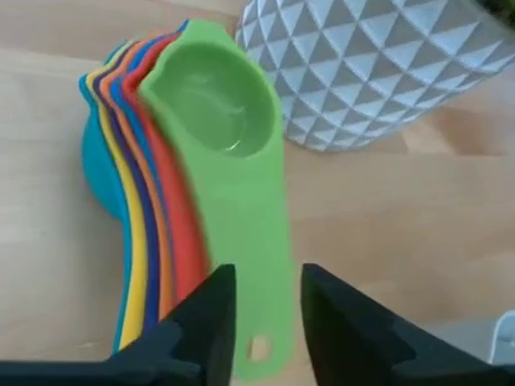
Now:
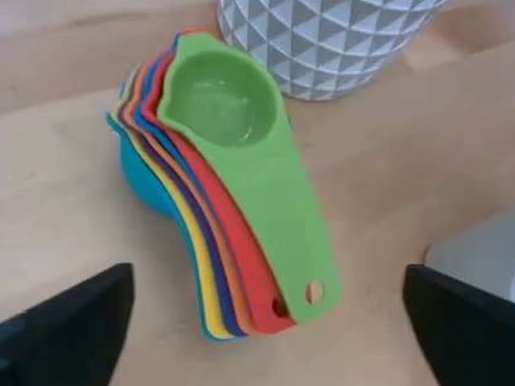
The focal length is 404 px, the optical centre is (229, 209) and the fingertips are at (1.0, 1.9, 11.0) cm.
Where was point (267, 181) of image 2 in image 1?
[243, 201]
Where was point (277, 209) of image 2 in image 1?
[243, 237]
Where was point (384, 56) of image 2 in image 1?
[390, 124]
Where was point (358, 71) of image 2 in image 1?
[359, 130]
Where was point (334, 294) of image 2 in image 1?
[281, 357]
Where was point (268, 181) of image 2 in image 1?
[242, 203]
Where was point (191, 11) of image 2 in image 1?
[209, 16]
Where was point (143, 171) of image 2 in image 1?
[100, 152]
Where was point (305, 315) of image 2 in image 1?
[246, 373]
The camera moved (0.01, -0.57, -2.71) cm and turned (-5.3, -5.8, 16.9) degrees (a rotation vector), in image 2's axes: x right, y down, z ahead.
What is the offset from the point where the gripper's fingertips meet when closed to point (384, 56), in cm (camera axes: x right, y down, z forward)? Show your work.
Same point in image 1: (390, 124)
Lens distortion: small
Corrected for the turn = (390, 124) rotated by (5.3, 5.8, -16.9) degrees = (404, 27)
Disparity in y = 27 - 56 = -29 px
Pixels from centre = 27 - 209 = -182 px
Depth = (focal length * move down - pixels from centre * move ahead) / disparity = (404 * (-0.57) - (-182) * (-2.71)) / (-29) = (-230.28 - 493.22) / (-29) = -723.5 / (-29) = 24.9 cm
Right of the camera = (x - centre x) * depth / focal length = (384 - 229) * 24.9 / 404 = 9.6 cm
Down from the camera = (y - centre y) * depth / focal length = (56 - 209) * 24.9 / 404 = -9.4 cm
From the fingertips = (right, down, depth) - fingertips = (9.6, -9.4, 24.9) - (1.0, 1.9, 11.0) = (8.6, -11.3, 13.9) cm
Would the fingertips close on that exact spot? no
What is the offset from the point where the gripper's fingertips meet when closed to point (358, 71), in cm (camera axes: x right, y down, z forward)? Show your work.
Same point in image 1: (359, 130)
Lens distortion: small
Corrected for the turn = (359, 130) rotated by (5.3, 5.8, -16.9) degrees = (373, 44)
Disparity in y = 44 - 71 = -27 px
Pixels from centre = 44 - 209 = -165 px
Depth = (focal length * move down - pixels from centre * move ahead) / disparity = (404 * (-0.57) - (-165) * (-2.71)) / (-27) = (-230.28 - 447.15) / (-27) = -677.43 / (-27) = 25.1 cm
Right of the camera = (x - centre x) * depth / focal length = (358 - 229) * 25.1 / 404 = 8.0 cm
Down from the camera = (y - centre y) * depth / focal length = (71 - 209) * 25.1 / 404 = -8.6 cm
From the fingertips = (right, down, depth) - fingertips = (8.0, -8.6, 25.1) - (1.0, 1.9, 11.0) = (7.0, -10.5, 14.1) cm
Would the fingertips close on that exact spot? no
